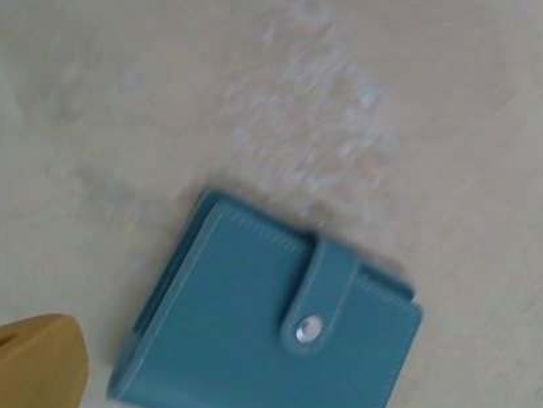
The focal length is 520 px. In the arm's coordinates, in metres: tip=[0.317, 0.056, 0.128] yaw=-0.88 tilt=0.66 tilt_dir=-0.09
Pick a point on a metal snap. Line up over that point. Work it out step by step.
Metal snap: at (306, 327)
Where the gripper would land: (199, 240)
Offset right in the image ≈ 0.038 m
Offset up in the image ≈ -0.034 m
Image right, in the arm's axes = (cos(yaw), sin(yaw)) = (cos(-0.88), sin(-0.88)) = (0.637, -0.771)
Image up, in the arm's axes = (-sin(yaw), cos(yaw)) = (0.771, 0.637)
Move = offset right * image right + offset up * image up = 0.038 * (0.637, -0.771) + (-0.034) * (0.771, 0.637) = (-0.002, -0.051) m
Goal = tip + move = (0.317, 0.056) + (-0.002, -0.051) = (0.315, 0.005) m
Length of the move = sqrt((-0.002)^2 + (-0.051)^2) = 0.051 m
Already lined up (within 0.02 m)? 0.051 >= 0.02, so no
